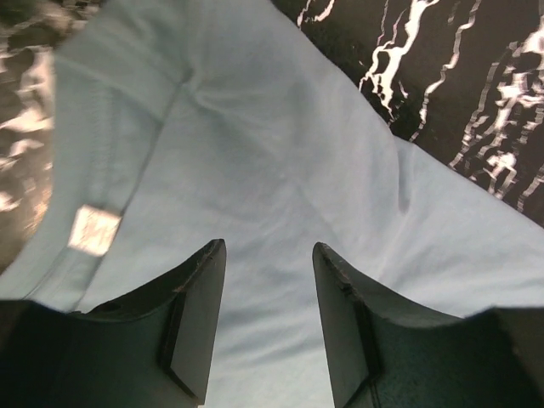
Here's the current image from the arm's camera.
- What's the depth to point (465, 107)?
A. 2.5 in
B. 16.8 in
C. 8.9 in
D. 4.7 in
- C.
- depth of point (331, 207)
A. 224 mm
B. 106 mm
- A.
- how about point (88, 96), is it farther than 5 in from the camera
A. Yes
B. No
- A.
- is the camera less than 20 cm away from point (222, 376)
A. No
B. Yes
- A.
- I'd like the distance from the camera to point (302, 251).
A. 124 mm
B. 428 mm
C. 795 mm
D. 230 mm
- D.
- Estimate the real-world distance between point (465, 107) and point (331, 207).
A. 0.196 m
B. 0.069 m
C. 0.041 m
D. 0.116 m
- D.
